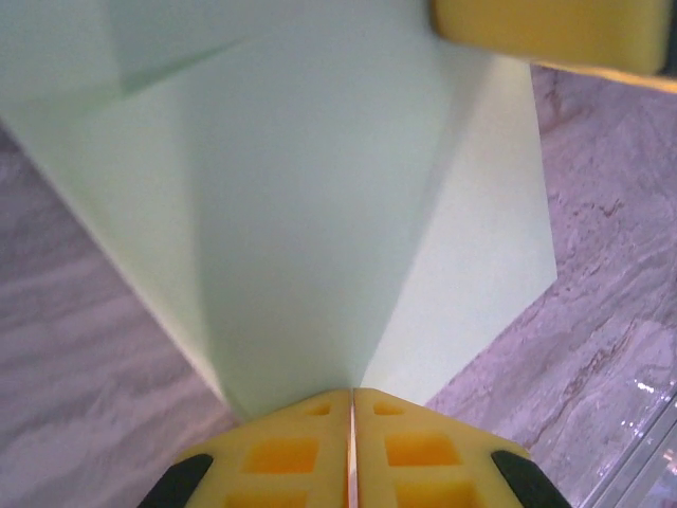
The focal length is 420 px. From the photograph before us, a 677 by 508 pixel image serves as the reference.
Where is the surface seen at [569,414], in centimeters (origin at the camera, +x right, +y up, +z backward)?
(9.1, -6.4, -16.5)

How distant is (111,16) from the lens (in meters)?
0.05

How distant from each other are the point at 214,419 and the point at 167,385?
0.01m

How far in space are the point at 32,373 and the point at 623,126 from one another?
0.16m

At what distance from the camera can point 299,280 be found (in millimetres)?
81

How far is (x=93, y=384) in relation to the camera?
0.214 ft

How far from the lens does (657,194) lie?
155 mm

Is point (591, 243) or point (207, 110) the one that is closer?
point (207, 110)

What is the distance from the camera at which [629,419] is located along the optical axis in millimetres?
207

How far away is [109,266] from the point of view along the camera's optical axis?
2.44 inches

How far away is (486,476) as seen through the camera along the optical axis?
0.06 m

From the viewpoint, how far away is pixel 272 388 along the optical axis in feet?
0.28

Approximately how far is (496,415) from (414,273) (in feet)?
0.23

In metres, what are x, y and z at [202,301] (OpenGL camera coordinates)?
(-0.024, -0.008, -0.071)

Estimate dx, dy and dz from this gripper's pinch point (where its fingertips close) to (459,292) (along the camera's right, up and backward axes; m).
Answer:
(0.029, 0.025, -0.015)

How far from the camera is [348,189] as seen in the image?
81mm

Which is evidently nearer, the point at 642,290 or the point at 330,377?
the point at 330,377

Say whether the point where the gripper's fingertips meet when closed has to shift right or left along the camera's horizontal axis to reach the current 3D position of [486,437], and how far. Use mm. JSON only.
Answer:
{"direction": "right", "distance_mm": 22}

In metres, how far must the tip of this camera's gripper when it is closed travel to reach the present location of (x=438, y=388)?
0.03

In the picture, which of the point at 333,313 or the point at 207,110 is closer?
the point at 207,110

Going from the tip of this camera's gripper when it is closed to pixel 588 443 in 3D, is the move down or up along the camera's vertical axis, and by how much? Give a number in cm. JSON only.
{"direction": "down", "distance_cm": 5.1}

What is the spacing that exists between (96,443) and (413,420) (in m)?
0.05

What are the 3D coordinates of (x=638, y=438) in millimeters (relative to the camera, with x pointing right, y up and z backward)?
(160, -100, -223)

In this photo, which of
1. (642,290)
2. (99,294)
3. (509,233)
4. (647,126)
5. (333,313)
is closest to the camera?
(99,294)

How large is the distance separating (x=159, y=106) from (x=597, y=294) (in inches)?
6.09

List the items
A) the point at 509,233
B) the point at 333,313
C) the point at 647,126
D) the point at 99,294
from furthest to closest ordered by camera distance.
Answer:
the point at 647,126, the point at 509,233, the point at 333,313, the point at 99,294

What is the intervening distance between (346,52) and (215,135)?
0.092 ft
